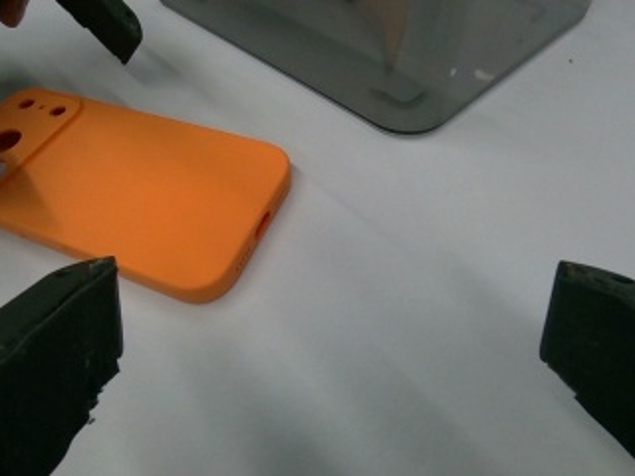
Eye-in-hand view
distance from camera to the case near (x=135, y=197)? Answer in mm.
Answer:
163 millimetres
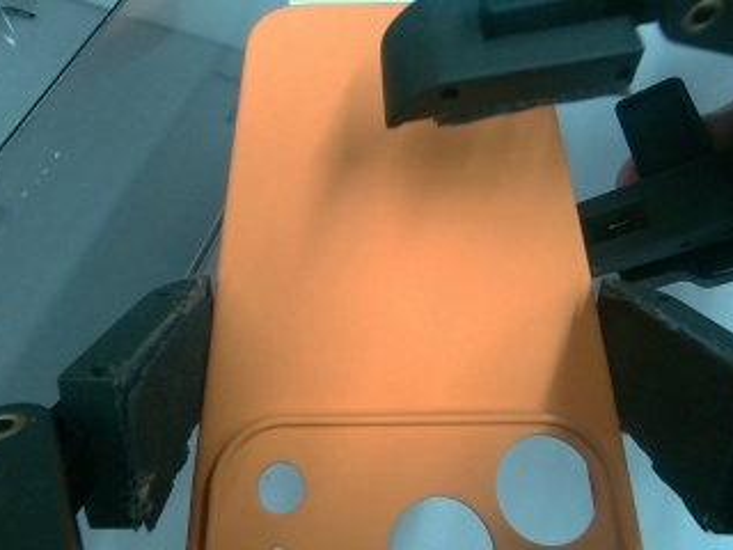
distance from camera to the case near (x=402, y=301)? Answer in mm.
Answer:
86 millimetres
